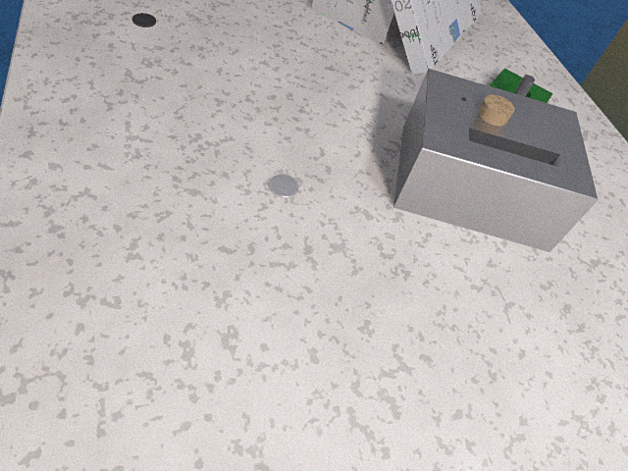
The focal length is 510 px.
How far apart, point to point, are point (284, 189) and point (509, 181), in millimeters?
141
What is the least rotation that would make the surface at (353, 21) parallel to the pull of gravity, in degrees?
0
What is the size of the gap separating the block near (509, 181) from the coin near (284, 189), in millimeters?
66
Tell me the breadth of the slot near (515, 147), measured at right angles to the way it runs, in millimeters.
14
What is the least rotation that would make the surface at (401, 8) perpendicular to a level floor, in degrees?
0
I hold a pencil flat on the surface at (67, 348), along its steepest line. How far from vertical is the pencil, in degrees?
90
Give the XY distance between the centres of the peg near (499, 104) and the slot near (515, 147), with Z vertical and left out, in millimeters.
31
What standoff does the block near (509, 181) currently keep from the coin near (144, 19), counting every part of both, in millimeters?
222
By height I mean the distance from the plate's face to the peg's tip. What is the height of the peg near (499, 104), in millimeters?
9
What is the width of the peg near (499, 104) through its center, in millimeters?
21
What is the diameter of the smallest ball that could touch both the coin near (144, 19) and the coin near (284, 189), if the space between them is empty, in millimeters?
189
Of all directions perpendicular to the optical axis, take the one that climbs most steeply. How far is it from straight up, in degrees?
50
